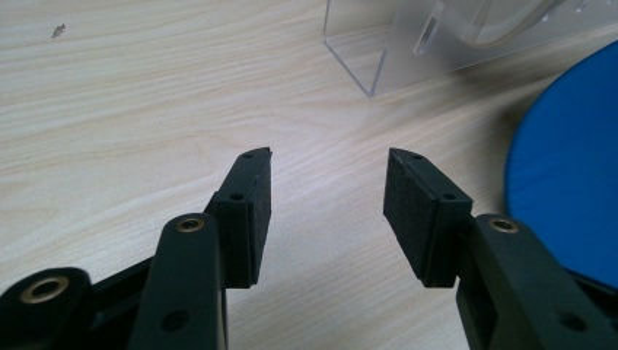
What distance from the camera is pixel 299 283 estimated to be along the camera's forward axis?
0.457ft

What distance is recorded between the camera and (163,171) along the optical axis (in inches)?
6.47

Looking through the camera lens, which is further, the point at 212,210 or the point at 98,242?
the point at 98,242

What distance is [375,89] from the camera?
20.4 centimetres

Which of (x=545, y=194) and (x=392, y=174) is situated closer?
(x=392, y=174)

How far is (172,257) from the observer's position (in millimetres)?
62

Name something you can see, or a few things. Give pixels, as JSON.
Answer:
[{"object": "clear stand", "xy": [407, 44]}]

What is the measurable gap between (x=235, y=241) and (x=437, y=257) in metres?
0.052

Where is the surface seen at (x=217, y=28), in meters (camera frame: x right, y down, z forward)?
(-0.068, -0.110, 0.236)

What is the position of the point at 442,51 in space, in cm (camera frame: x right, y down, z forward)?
(8.6, -8.0, 20.3)

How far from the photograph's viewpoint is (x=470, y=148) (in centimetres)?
19.3

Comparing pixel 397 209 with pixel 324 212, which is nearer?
pixel 397 209

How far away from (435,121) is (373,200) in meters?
0.076

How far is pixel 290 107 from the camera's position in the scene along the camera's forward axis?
198 mm

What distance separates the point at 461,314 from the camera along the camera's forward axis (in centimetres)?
7.6

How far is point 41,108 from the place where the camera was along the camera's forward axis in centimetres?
17.9

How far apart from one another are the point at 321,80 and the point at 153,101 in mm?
107

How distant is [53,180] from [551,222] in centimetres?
24.9
